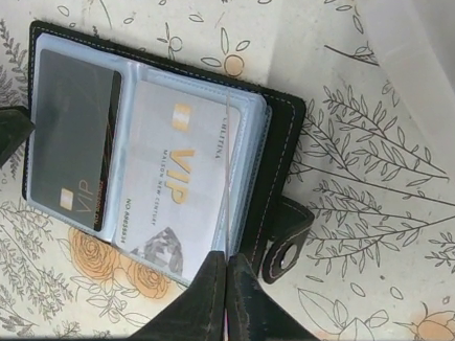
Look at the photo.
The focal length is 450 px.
How much is the distance from the black card holder at pixel <279, 219> to the pale credit card at pixel <175, 166>? [millimetres] Around 53 mm
what is distance of the pale credit card at pixel <175, 166> to the camera
[millimetres] Around 207 mm
